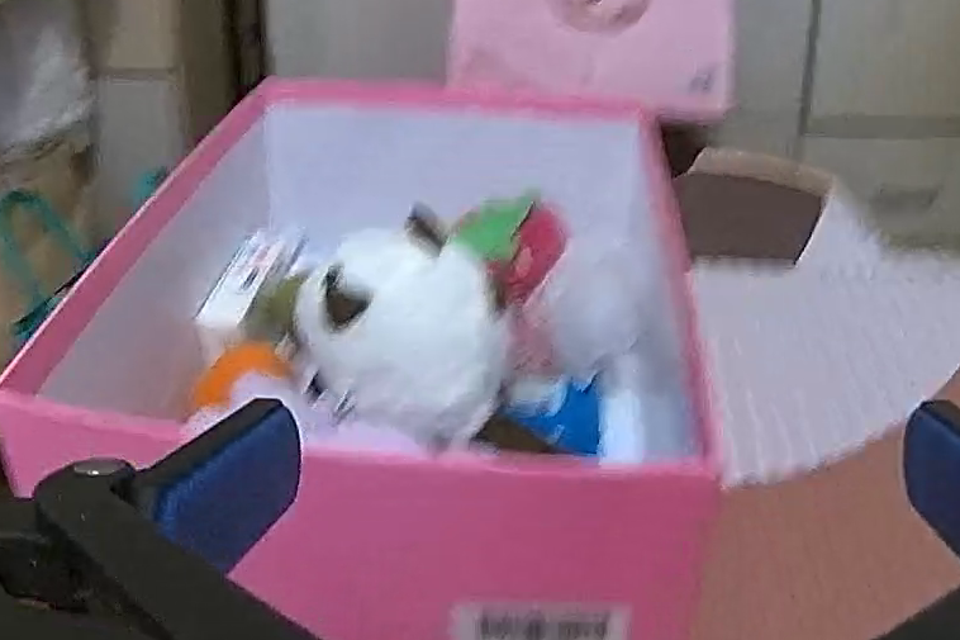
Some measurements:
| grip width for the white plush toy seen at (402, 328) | 79mm |
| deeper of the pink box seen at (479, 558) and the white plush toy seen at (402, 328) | the white plush toy |
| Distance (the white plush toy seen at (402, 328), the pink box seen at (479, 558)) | 100mm |
